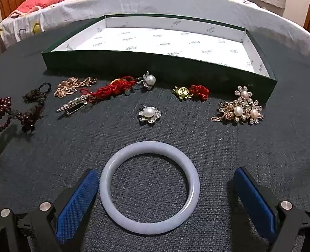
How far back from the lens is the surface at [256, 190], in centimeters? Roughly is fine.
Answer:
8 centimeters
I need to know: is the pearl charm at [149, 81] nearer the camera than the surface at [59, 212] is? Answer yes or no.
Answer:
no
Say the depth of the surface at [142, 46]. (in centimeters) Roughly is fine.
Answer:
26 centimeters
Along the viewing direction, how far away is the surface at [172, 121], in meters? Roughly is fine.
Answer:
0.15 meters
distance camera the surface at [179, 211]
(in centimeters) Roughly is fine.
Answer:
10 centimeters
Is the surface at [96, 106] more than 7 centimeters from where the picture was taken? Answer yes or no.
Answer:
yes
